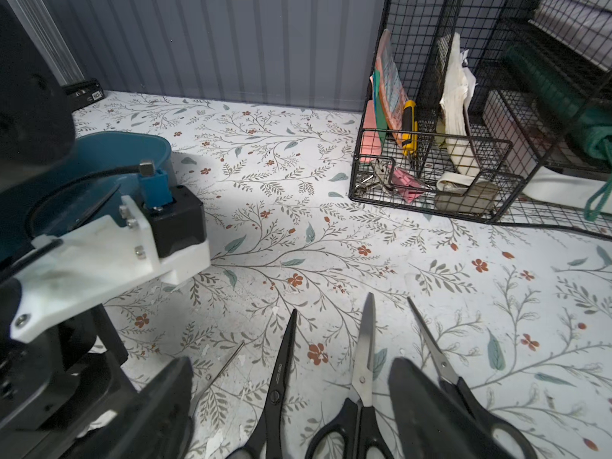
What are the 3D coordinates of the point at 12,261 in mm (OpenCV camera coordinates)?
(-144, 15, 118)

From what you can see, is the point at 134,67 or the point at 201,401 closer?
the point at 201,401

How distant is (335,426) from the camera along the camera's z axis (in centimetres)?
20.2

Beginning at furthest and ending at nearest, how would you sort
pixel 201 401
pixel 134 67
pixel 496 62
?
pixel 134 67 → pixel 496 62 → pixel 201 401

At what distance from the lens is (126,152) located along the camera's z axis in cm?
36.6

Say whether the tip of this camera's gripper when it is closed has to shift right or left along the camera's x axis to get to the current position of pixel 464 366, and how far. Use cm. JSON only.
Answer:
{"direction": "right", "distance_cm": 14.5}

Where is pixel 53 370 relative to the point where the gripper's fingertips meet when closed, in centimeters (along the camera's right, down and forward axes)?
(-9.5, 0.3, 0.1)

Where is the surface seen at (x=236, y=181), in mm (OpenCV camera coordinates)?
(-111, -71, 400)

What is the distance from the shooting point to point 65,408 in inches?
4.26

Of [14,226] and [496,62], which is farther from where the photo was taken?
[496,62]

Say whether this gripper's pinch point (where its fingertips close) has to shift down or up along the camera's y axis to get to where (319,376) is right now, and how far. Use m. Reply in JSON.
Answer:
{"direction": "down", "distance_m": 0.072}

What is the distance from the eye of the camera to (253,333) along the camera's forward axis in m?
0.253

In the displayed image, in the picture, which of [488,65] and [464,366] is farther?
[488,65]

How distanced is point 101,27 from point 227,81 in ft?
1.028

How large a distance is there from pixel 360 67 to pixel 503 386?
515 mm

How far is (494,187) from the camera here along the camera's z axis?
0.315 meters

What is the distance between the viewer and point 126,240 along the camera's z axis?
5.01 inches

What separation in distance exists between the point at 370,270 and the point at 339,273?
0.118 feet

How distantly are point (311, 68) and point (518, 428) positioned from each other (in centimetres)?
58.1

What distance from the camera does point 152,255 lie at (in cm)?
12.9

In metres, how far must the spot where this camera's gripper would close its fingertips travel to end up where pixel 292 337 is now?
0.159

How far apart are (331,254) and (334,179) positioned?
135mm

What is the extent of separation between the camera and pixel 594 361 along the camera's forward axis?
0.243m

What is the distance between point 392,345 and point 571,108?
0.315 metres

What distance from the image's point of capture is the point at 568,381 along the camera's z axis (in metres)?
0.233

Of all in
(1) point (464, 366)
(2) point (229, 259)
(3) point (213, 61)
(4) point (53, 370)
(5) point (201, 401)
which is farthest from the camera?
(3) point (213, 61)

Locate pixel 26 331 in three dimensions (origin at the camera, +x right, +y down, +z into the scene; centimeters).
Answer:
(-11.4, 3.8, 9.9)
